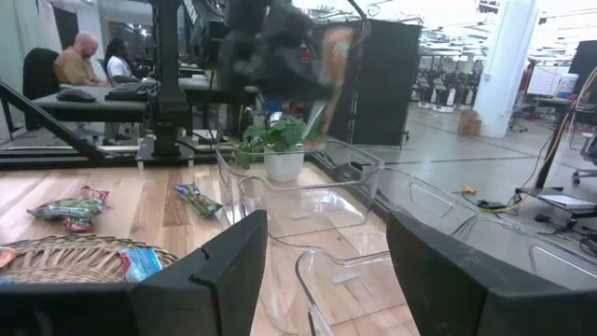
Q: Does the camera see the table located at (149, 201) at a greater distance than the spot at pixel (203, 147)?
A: no
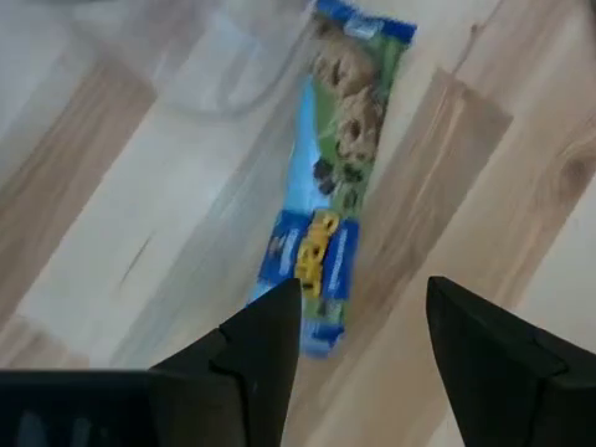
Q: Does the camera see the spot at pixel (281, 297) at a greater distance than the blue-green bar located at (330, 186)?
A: no
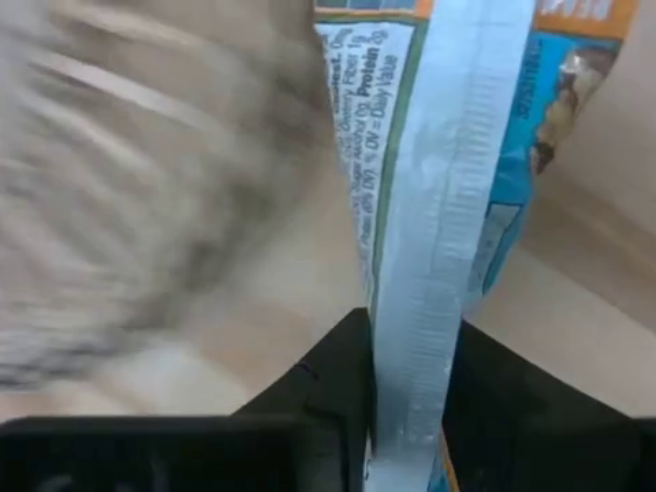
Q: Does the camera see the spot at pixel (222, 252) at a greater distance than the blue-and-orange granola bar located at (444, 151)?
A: yes
